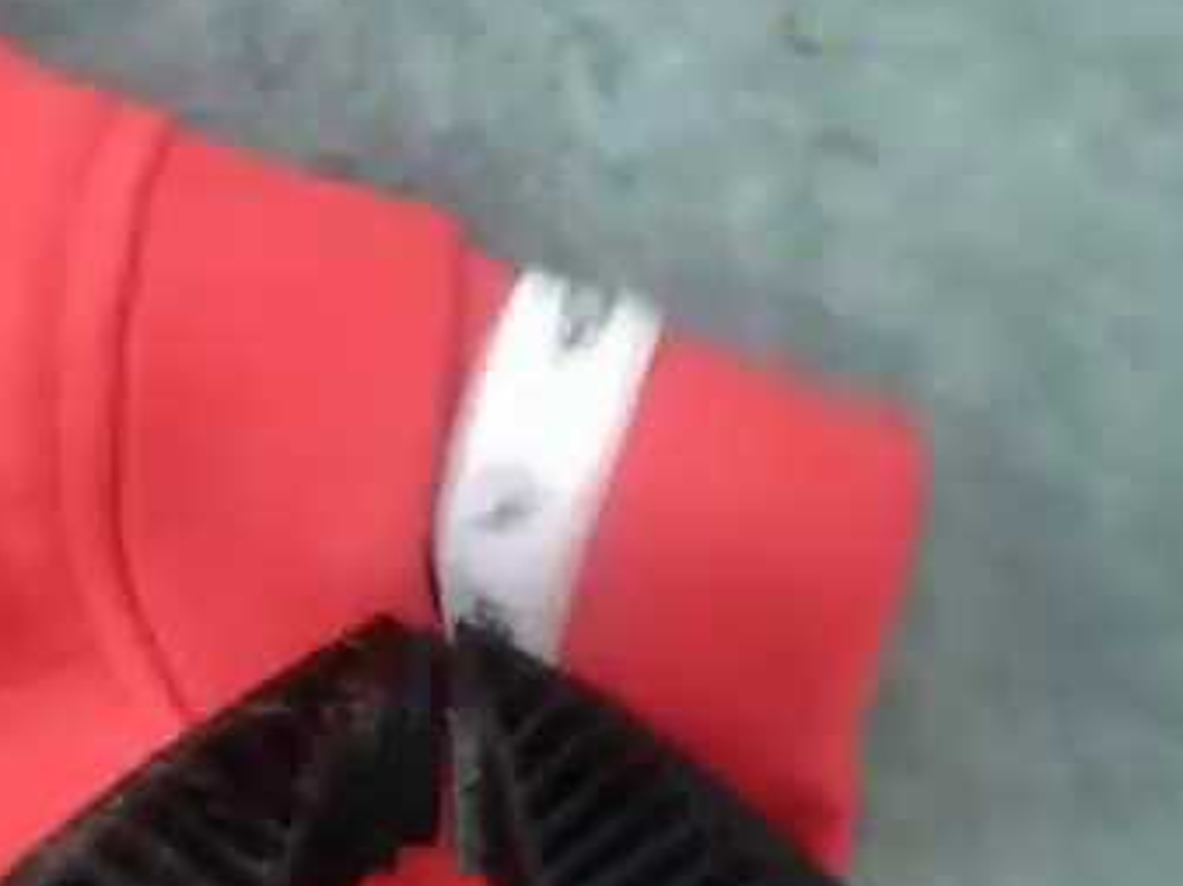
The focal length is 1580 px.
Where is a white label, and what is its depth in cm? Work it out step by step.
Pixel: (537, 453)
Edge pixels: (478, 623), (586, 289)
Apparent size = √((586 - 478)² + (623 - 289)²) = 351 px
Actual size ≈ 2.7 cm
Depth = focal length × actual size / apparent size = 1580 × 2.7 / 351 = 12.2 cm
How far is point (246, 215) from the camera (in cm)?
11.5
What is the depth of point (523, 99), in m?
0.114
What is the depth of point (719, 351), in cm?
11.8
